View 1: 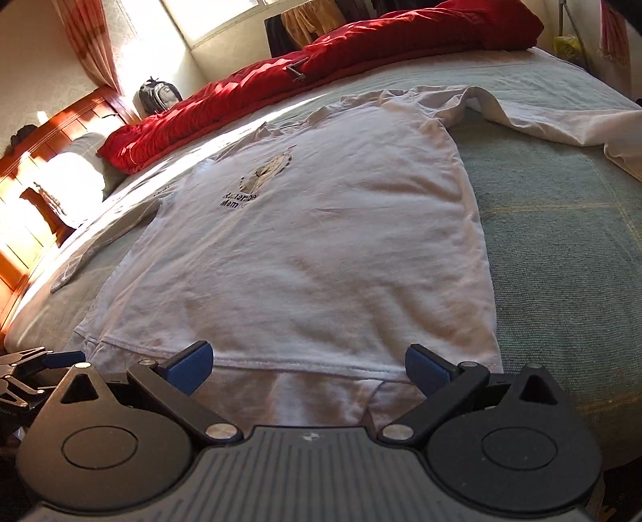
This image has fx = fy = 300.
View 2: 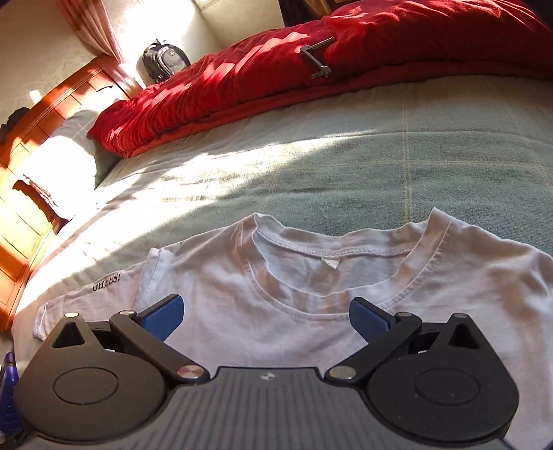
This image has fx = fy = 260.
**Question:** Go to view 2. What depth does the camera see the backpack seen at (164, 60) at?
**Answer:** Approximately 127.3 centimetres

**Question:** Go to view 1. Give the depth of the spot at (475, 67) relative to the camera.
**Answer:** Approximately 44.1 centimetres

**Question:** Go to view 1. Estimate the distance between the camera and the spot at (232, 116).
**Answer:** Approximately 83.9 centimetres

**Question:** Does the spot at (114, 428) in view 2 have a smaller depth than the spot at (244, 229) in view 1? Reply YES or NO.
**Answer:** YES

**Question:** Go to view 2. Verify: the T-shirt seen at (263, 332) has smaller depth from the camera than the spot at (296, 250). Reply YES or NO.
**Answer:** YES

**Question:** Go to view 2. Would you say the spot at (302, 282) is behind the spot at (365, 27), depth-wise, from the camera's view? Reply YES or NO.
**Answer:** NO

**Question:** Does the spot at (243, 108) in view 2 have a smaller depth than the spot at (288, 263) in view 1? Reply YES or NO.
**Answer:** NO

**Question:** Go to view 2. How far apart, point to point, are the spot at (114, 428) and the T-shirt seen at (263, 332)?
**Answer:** Approximately 16.0 centimetres

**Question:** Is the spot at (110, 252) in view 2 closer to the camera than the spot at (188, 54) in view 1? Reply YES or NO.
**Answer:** YES

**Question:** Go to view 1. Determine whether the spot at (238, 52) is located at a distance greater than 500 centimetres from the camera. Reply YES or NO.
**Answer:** NO

